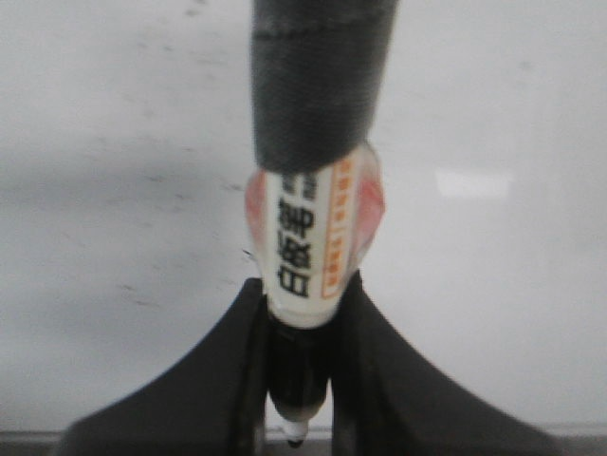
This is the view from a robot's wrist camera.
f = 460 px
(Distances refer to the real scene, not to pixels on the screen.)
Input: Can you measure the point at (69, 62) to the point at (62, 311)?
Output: Roughly 0.134 m.
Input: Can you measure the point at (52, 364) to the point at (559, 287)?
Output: Roughly 0.266 m.
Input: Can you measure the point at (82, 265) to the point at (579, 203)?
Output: Roughly 0.208 m.
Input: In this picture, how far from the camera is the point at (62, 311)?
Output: I'd say 0.227 m.
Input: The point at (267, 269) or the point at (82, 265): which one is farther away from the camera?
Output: The point at (82, 265) is further away.
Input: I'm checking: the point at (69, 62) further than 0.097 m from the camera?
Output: Yes
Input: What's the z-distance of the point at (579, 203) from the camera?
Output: Looks like 0.185 m.
